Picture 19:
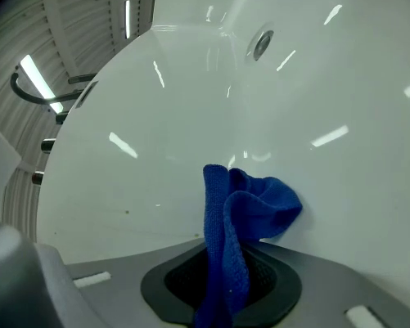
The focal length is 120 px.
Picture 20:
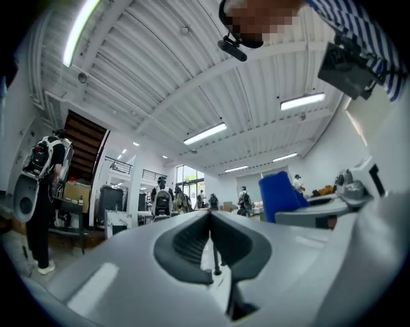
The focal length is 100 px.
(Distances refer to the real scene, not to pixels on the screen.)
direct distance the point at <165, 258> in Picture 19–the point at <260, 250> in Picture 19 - 6.1 centimeters
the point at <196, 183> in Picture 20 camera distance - 475.4 centimeters
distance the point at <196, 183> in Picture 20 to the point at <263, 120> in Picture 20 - 387.9 centimeters
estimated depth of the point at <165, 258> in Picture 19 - 6.1 centimeters
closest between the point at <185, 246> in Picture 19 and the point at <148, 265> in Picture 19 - The point at <148, 265> in Picture 19
